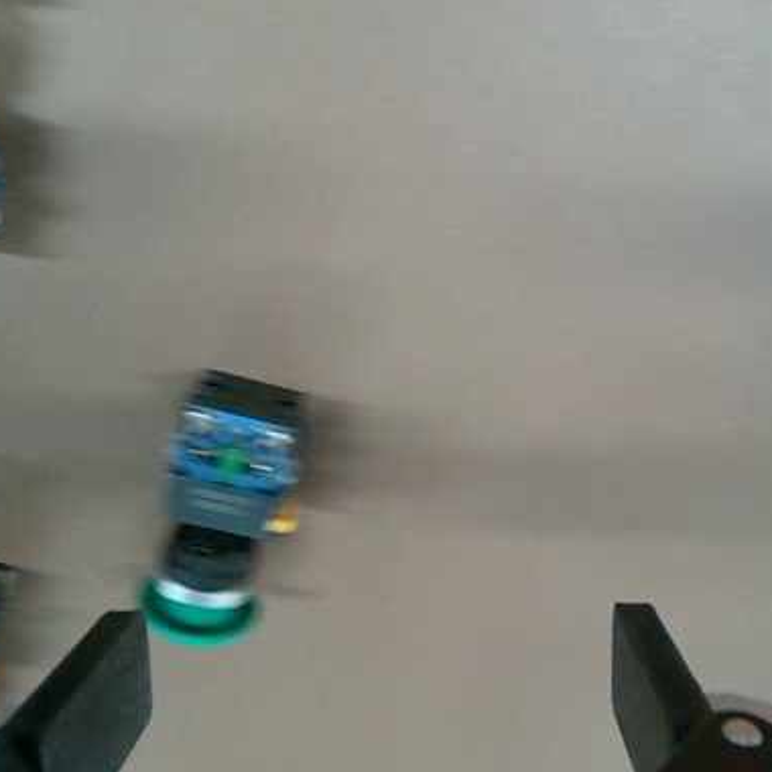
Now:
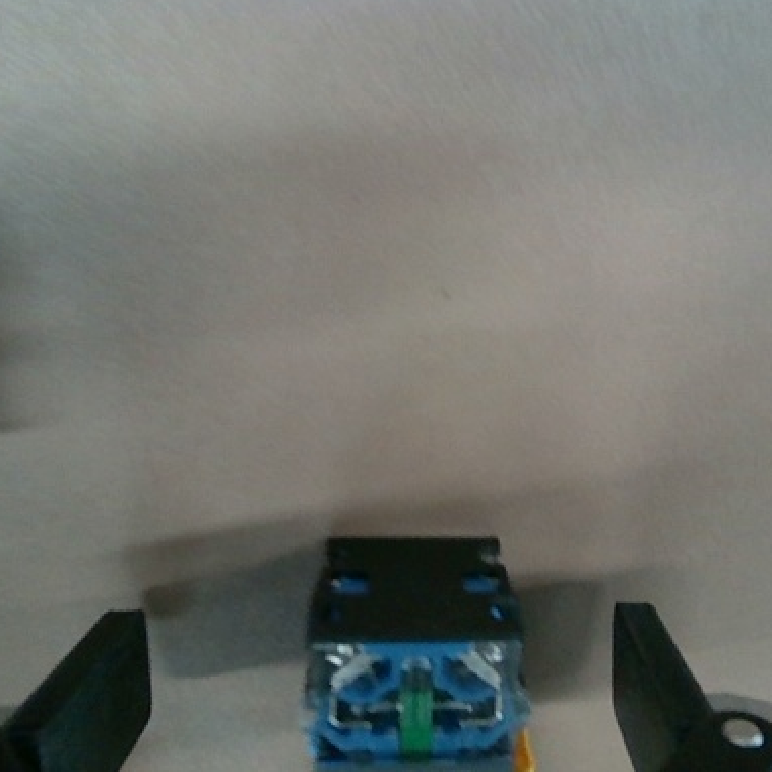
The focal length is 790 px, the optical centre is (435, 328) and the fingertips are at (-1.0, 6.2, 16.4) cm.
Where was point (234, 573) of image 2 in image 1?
[146, 375]
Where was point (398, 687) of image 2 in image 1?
[229, 443]
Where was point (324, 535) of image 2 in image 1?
[204, 365]
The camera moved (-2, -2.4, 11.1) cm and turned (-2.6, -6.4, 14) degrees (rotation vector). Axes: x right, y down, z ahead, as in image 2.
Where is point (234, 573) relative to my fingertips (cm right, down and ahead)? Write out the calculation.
In image 1: (146, 375)
Lens distortion: small
Corrected for the turn = (146, 375) rotated by (2.6, 6.4, -14) degrees = (257, 394)
Disparity in y = 394 - 573 = -179 px
Pixels from centre = 394 - 328 = 66 px
Depth = (focal length × move down - pixels from centre × move ahead) / disparity = (790 × (-2.4) - 66 × 11.1) / (-179) = (-1896 - 732.6) / (-179) = -2628.6 / (-179) = 14.7 cm
Right of the camera = (x - centre x) × depth / focal length = (234 - 435) × 14.7 / 790 = -3.7 cm
Down from the camera = (y - centre y) × depth / focal length = (573 - 328) × 14.7 / 790 = 4.6 cm
From the fingertips = (right, down, depth) - fingertips = (-3.7, 4.6, 14.7) - (-1.0, 6.2, 16.4) = (-2.7, -1.6, -1.7) cm
Would closing now pinch that exact spot? no
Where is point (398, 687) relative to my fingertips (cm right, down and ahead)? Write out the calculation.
In image 1: (229, 443)
Lens distortion: small
Corrected for the turn = (229, 443) rotated by (2.6, 6.4, -14) degrees = (350, 439)
Disparity in y = 439 - 687 = -248 px
Pixels from centre = 439 - 328 = 111 px
Depth = (focal length × move down - pixels from centre × move ahead) / disparity = (790 × (-2.4) - 111 × 11.1) / (-248) = (-1896 - 1232.1) / (-248) = -3128.1 / (-248) = 12.6 cm
Right of the camera = (x - centre x) × depth / focal length = (398 - 435) × 12.6 / 790 = -0.6 cm
Down from the camera = (y - centre y) × depth / focal length = (687 - 328) × 12.6 / 790 = 5.7 cm
From the fingertips = (right, down, depth) - fingertips = (-0.6, 5.7, 12.6) - (-1.0, 6.2, 16.4) = (0.4, -0.5, -3.8) cm
Would closing now pinch that exact spot? maybe
